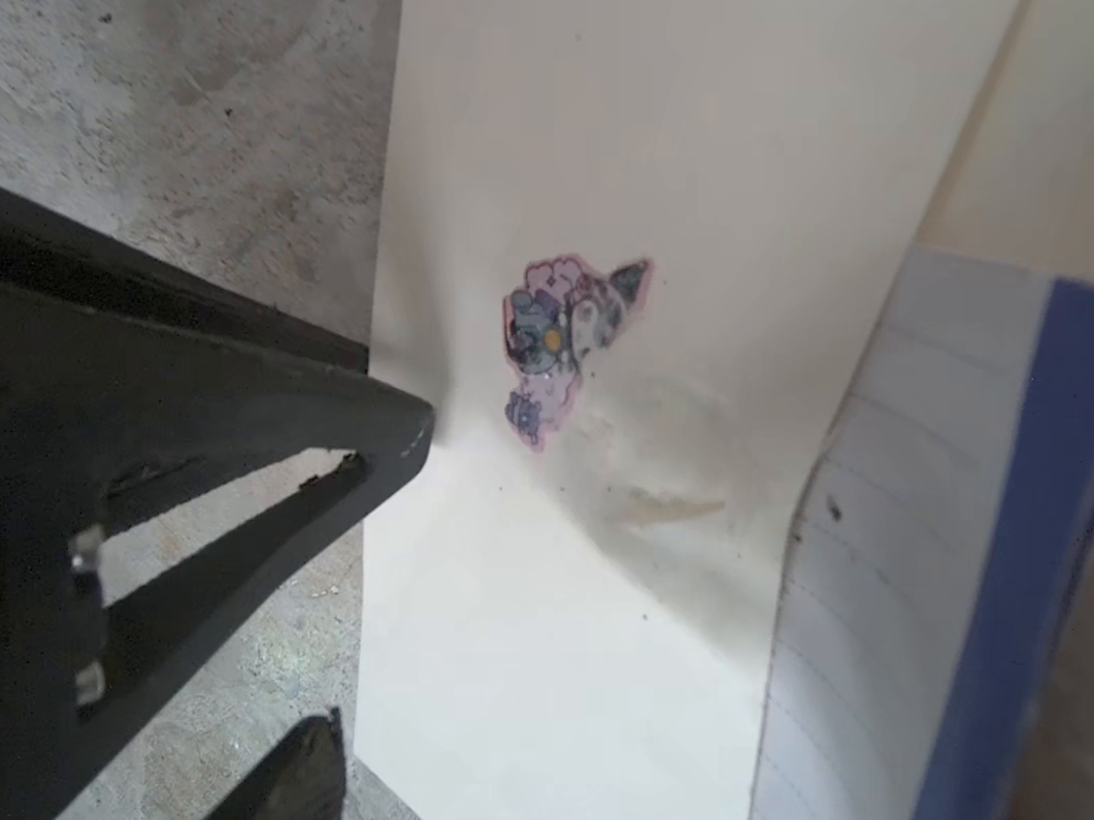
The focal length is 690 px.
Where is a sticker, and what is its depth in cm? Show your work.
Location: (574, 306)
Edge pixels: (508, 295), (596, 358)
Apparent size = sqrt((596 - 508)**2 + (358 - 295)**2) = 108 px
Actual size ~ 2.1 cm
Depth = focal length * actual size / apparent size = 690 * 2.1 / 108 = 13.4 cm
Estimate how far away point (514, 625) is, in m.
0.15
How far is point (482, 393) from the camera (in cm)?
14.1
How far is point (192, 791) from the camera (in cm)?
21.7
